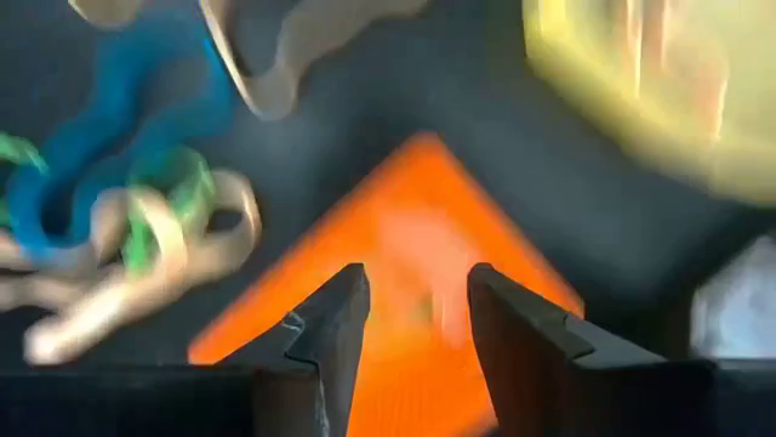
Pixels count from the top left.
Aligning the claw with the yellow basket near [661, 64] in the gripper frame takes 5.0 in to the right and 2.3 in up.
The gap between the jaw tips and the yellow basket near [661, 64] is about 7.0 in.
